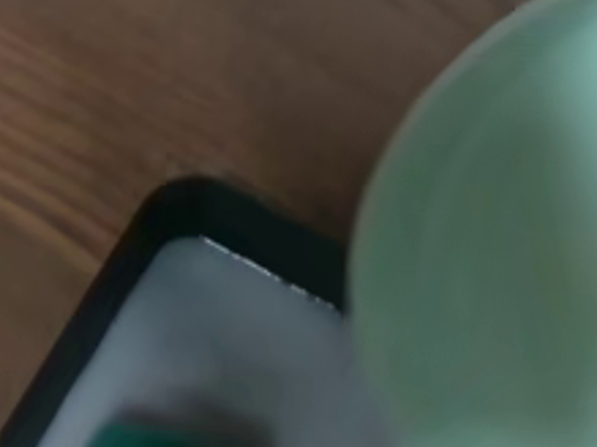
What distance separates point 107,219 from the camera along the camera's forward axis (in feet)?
1.217

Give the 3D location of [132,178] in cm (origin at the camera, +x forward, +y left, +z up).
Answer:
(38.1, 6.9, 1.8)

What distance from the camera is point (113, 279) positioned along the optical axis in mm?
336

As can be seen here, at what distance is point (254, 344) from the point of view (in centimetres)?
35.7

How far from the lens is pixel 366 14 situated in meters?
0.444

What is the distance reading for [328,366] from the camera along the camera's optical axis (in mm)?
359

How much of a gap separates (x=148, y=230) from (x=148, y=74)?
0.088 m

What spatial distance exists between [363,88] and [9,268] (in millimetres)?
180

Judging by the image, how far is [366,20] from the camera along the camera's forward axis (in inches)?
17.43

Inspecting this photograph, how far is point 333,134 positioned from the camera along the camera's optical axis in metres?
0.411

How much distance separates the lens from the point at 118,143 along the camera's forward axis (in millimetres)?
386

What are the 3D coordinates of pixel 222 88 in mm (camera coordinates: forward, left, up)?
(409, 33, 59)

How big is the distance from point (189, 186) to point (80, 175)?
6.0cm

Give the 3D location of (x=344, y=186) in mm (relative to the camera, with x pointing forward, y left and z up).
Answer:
(401, -21, 16)

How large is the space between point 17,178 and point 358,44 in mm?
171

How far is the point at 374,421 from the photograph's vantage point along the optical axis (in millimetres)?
354
